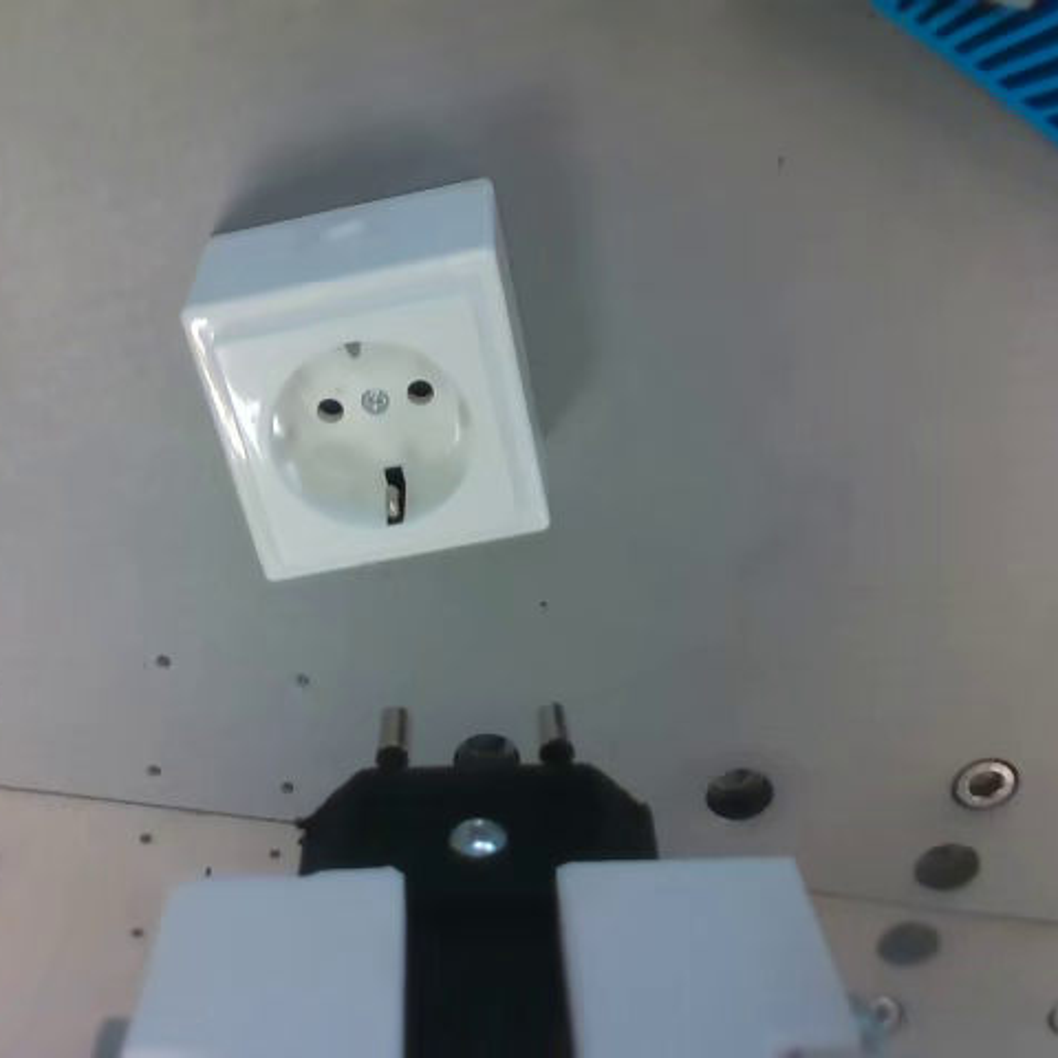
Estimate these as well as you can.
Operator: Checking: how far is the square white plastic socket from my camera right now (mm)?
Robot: 249
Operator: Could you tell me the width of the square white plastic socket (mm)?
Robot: 61
